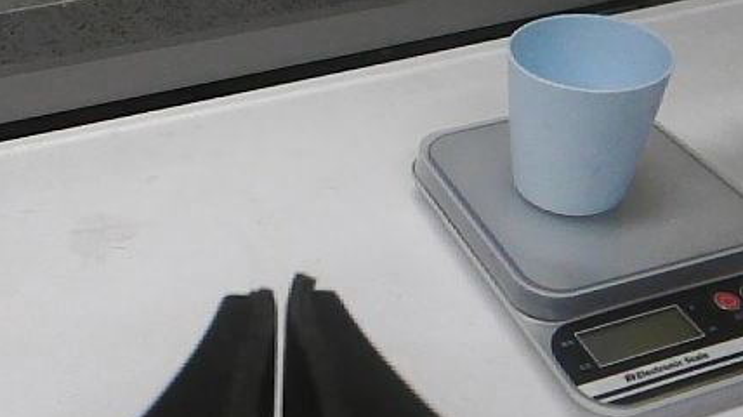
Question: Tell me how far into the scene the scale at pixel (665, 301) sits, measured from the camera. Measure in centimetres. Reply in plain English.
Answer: The distance between the lens and the scale at pixel (665, 301) is 40.7 centimetres.

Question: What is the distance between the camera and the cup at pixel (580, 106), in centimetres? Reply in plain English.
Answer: The cup at pixel (580, 106) lies at roughly 38.7 centimetres from the camera.

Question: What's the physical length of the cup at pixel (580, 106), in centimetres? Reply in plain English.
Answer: The overall length of the cup at pixel (580, 106) works out to 10.0 centimetres.

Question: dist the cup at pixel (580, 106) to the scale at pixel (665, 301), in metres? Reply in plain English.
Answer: Straight-line distance, the cup at pixel (580, 106) to the scale at pixel (665, 301): 0.105 metres.

